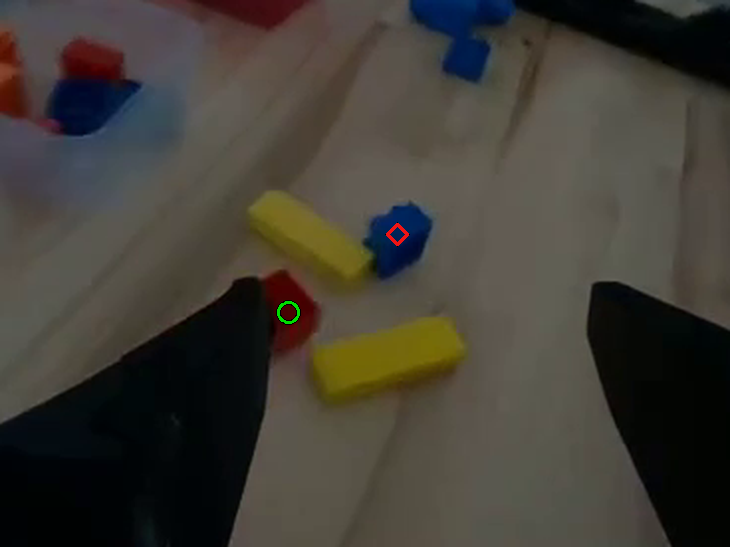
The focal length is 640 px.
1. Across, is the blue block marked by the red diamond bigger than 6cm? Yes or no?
no
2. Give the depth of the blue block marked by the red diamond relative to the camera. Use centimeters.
It's 34.7cm away.
